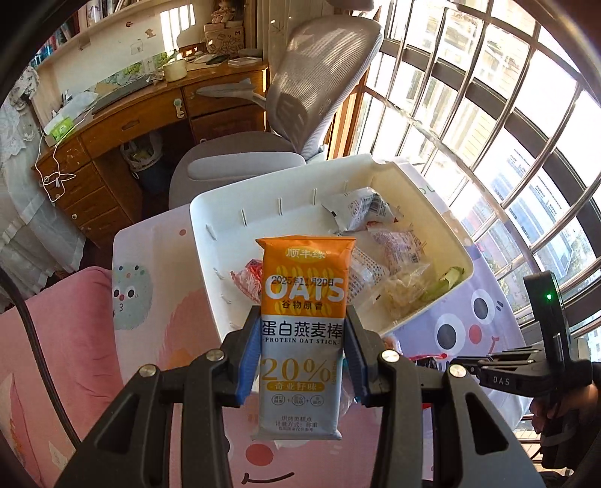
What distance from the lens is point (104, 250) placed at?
41.17 inches

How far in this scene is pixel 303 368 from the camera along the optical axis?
4.04 inches

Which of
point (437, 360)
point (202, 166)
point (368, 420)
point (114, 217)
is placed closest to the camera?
point (368, 420)

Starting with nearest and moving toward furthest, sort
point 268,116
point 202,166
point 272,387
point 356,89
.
1. point 272,387
2. point 202,166
3. point 356,89
4. point 268,116

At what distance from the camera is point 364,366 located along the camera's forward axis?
7.3cm

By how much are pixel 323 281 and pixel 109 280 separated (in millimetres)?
687

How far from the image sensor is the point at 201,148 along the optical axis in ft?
2.564

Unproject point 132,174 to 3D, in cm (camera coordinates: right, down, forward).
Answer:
(-103.0, -49.5, 109.2)

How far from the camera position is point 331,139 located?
2.693ft

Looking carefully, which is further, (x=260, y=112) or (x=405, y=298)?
(x=260, y=112)

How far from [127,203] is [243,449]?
4.277 feet

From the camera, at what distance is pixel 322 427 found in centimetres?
9.3

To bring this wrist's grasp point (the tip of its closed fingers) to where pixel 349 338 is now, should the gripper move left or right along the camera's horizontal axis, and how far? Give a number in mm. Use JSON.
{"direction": "right", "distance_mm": 22}

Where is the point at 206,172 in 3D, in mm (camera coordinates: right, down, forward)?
(-166, -146, 372)

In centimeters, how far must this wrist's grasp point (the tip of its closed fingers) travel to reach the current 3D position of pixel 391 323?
20.3

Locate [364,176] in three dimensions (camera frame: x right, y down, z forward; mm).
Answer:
(115, -136, 379)

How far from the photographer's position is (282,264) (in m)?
0.113

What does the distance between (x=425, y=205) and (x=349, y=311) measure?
0.273 m

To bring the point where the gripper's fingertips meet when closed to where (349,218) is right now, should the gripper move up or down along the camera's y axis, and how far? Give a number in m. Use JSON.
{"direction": "up", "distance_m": 0.087}

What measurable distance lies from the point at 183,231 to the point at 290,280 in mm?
313

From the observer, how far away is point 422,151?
54.2 cm

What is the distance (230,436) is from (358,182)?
17.21 inches

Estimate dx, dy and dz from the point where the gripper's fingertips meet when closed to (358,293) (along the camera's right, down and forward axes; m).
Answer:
(0.071, 0.012, 0.139)

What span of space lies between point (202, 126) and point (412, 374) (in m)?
1.050

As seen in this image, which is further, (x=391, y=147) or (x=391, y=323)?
(x=391, y=147)

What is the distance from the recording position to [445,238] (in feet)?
0.931

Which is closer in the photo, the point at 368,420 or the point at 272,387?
the point at 272,387
